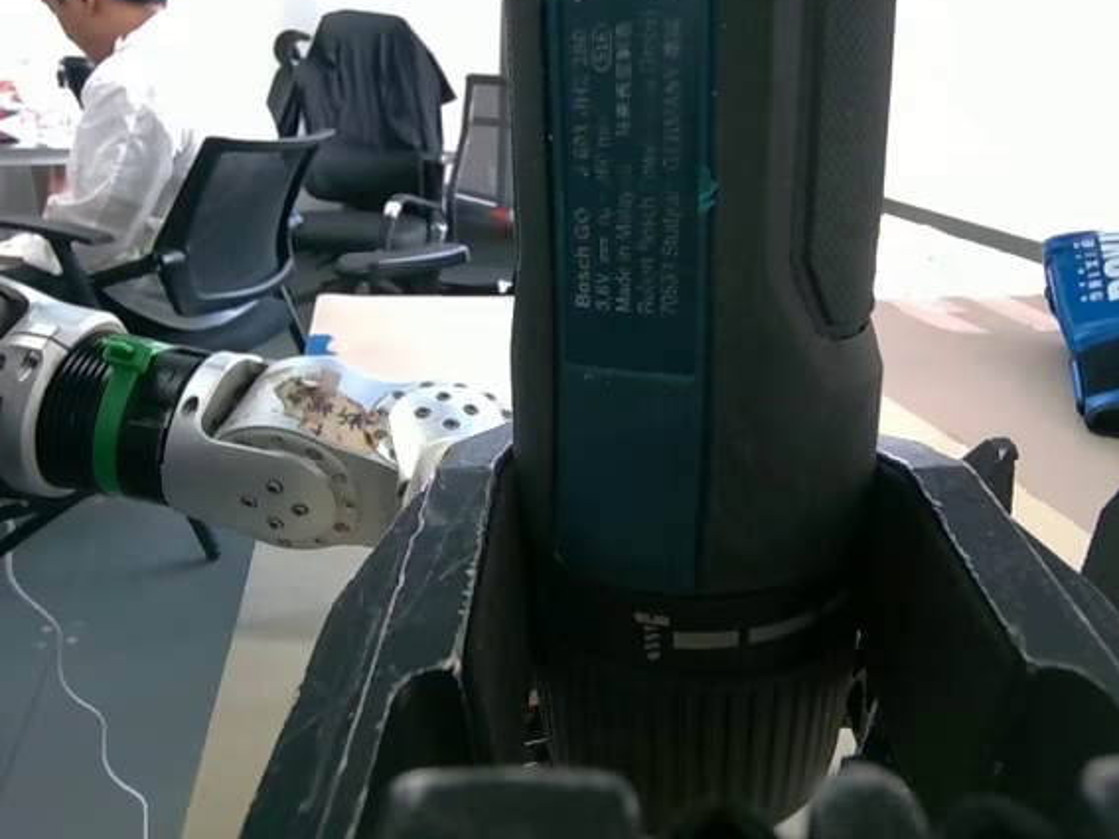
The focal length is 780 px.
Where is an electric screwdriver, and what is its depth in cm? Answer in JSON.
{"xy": [703, 34], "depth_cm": 5.8}
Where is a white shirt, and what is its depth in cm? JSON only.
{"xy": [154, 97], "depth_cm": 133.4}
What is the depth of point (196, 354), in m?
0.268
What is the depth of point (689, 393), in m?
0.065
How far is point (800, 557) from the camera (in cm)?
7.2
